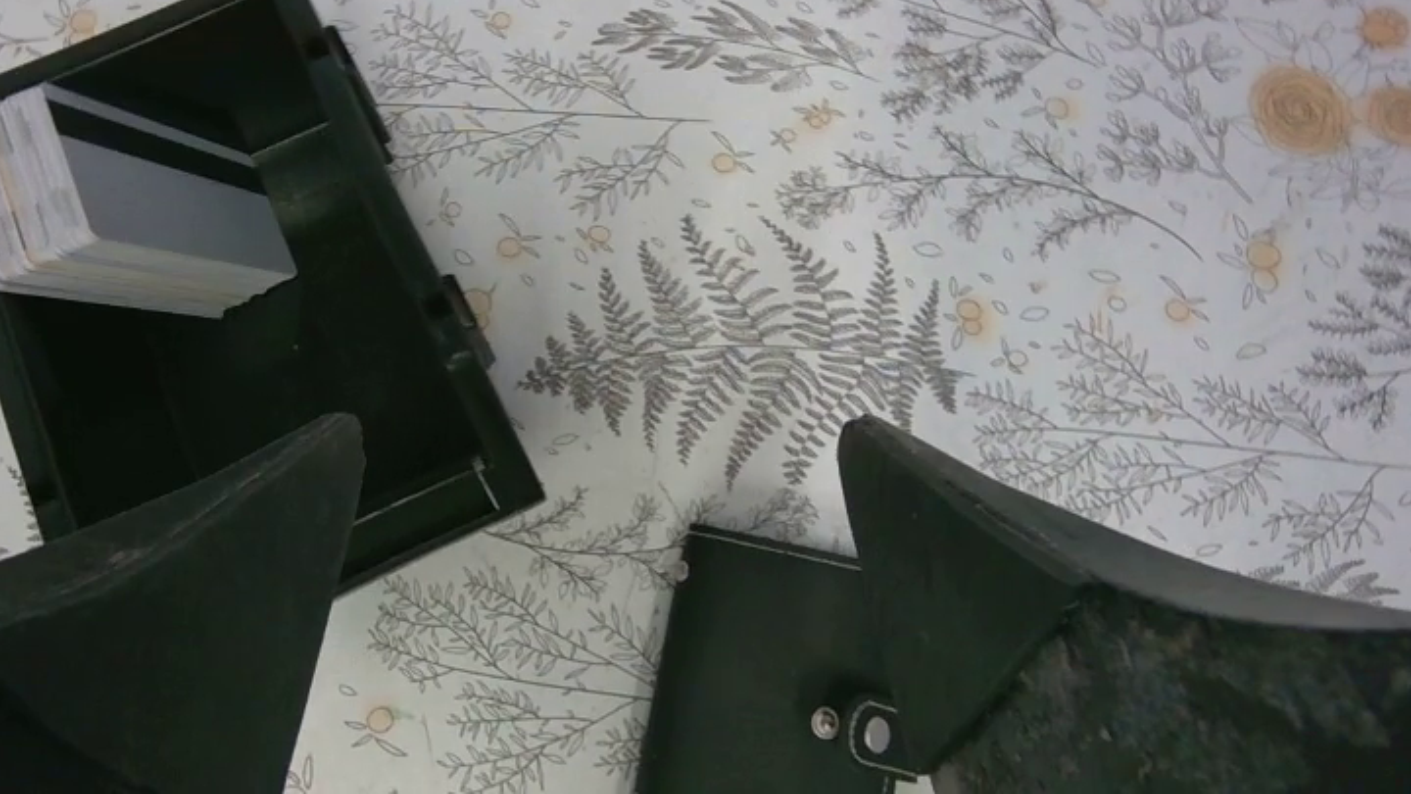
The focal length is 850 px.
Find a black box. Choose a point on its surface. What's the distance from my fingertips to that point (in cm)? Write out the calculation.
Where the fingertips would meet: at (599, 438), depth ≈ 14.9 cm
Black box: at (142, 393), depth ≈ 28.6 cm
Forward = object depth - fingertip depth = 28.6 - 14.9 = 13.7 cm
Right of the fingertips ≈ -15.6 cm
Down from the fingertips ≈ 0.2 cm
Distance = √(forward² + right² + down²) = √(13.7² + (-15.6)² + 0.2²) = 20.8 cm
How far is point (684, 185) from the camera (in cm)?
32.4
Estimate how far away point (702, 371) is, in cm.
30.7
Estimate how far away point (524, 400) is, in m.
0.304
